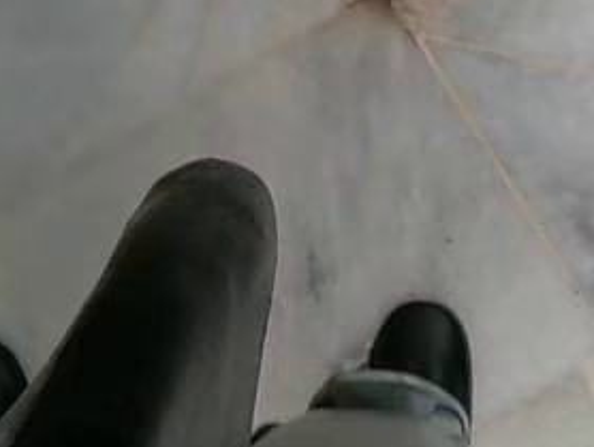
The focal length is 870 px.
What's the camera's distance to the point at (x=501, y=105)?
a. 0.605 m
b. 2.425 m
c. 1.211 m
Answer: a
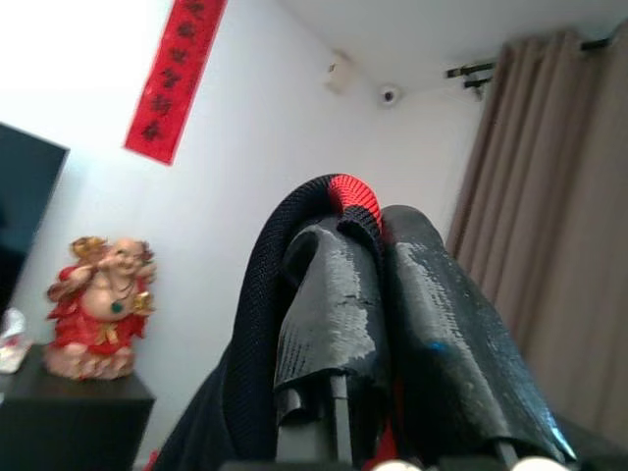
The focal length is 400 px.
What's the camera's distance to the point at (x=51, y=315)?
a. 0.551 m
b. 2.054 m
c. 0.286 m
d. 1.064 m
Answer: d
